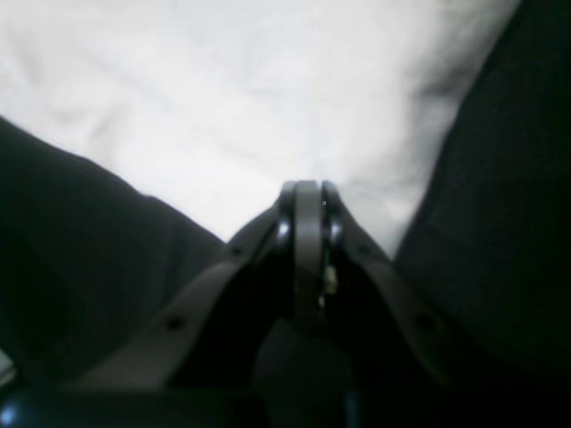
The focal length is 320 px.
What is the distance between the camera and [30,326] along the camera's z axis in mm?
330

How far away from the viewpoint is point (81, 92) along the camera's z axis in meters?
0.19

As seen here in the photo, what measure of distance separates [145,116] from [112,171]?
47 millimetres

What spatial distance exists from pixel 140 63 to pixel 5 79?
0.13 metres

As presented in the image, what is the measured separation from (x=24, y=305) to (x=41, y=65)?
0.24 meters

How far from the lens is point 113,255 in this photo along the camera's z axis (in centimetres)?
22.1

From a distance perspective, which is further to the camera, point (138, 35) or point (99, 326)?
point (99, 326)

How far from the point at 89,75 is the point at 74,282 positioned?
160 mm

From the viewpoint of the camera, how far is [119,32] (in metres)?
0.16

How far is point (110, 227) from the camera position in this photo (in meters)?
0.21

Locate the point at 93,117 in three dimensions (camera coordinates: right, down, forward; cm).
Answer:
(-10.8, -5.4, 18.9)

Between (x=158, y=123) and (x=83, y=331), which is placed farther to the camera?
(x=83, y=331)

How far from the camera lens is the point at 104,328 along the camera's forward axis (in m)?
0.26

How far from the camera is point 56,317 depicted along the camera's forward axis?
0.29 m

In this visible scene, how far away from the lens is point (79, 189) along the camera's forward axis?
216 mm

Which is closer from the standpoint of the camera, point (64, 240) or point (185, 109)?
point (185, 109)

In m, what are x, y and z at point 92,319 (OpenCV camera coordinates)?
(-0.150, 0.083, 0.261)

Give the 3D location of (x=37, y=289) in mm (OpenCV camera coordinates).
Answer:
(-216, 66, 293)

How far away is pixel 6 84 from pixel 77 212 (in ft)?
0.31

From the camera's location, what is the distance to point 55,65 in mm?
191

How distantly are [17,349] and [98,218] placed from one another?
0.28 meters
